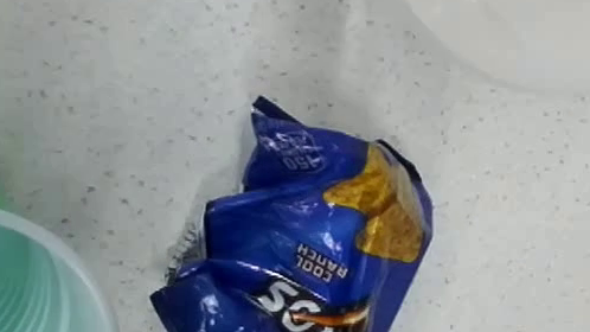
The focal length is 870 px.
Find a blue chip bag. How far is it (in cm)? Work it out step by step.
Position in the image: (281, 298)
Opposite edges: (202, 228), (388, 327)
Span in the image = √((388 - 202)² + (327 - 228)²) = 211 px
Actual span ≈ 8.2 cm
Depth = focal length × actual span / span in the image = 870 × 8.2 / 211 = 33.8 cm
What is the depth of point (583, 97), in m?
0.41
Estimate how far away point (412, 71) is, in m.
0.37
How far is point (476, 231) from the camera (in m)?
0.42
